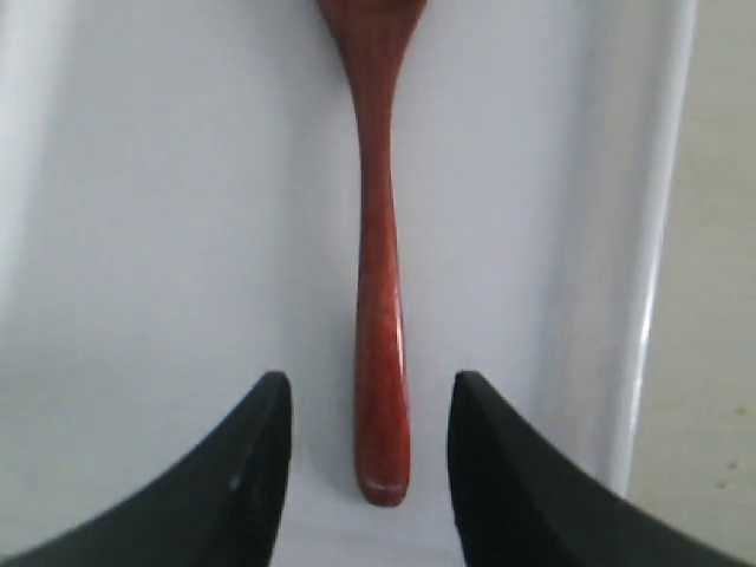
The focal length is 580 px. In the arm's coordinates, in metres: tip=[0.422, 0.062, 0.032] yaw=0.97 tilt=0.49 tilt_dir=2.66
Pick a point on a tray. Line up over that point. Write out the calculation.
Tray: pixel (180, 168)
Going straight down, the gripper lands at: (379, 392)
Error right in the image: about -0.063 m
Error up in the image: about 0.065 m
Image right, in the arm's axes = (cos(yaw), sin(yaw)) = (cos(0.97), sin(0.97)) = (0.565, 0.825)
Image up, in the arm's axes = (-sin(yaw), cos(yaw)) = (-0.825, 0.565)
Move = error right * image right + error up * image up = -0.063 * (0.565, 0.825) + 0.065 * (-0.825, 0.565) = (-0.089, -0.015) m
Goal = tip + move = (0.422, 0.062) + (-0.089, -0.015) = (0.333, 0.047) m
Length of the move = sqrt((-0.089)^2 + (-0.015)^2) = 0.090 m
Lined up already (within 0.02 m)? 0.090 >= 0.02, so no
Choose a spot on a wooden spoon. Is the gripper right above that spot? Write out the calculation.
Wooden spoon: pixel (371, 30)
Going straight down, the gripper lands at: (379, 392)
Error right in the image: about -0.004 m
Error up in the image: about 0.104 m
Image right, in the arm's axes = (cos(yaw), sin(yaw)) = (cos(0.97), sin(0.97)) = (0.565, 0.825)
Image up, in the arm's axes = (-sin(yaw), cos(yaw)) = (-0.825, 0.565)
Move = error right * image right + error up * image up = -0.004 * (0.565, 0.825) + 0.104 * (-0.825, 0.565) = (-0.088, 0.055) m
Goal = tip + move = (0.422, 0.062) + (-0.088, 0.055) = (0.334, 0.117) m
Length of the move = sqrt((-0.088)^2 + 0.055^2) = 0.104 m
Lined up (within 0.02 m)? 0.104 >= 0.02, so no
